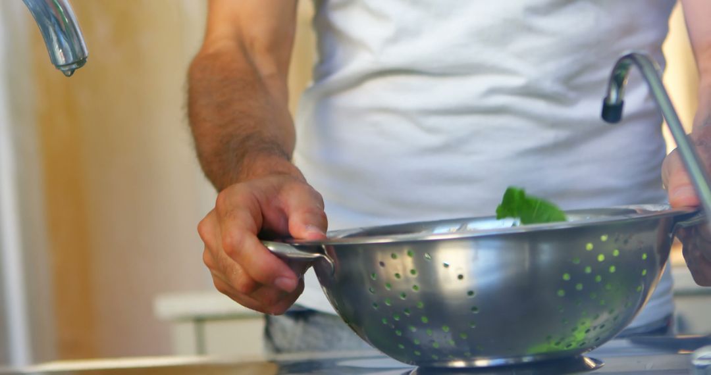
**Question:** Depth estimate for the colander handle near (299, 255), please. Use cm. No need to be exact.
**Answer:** 100 cm

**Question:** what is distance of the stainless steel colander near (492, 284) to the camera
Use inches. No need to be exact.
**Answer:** 37 in

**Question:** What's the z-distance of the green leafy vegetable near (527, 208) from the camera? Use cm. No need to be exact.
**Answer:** 108 cm

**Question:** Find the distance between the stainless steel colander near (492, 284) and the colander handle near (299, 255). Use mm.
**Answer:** 149 mm

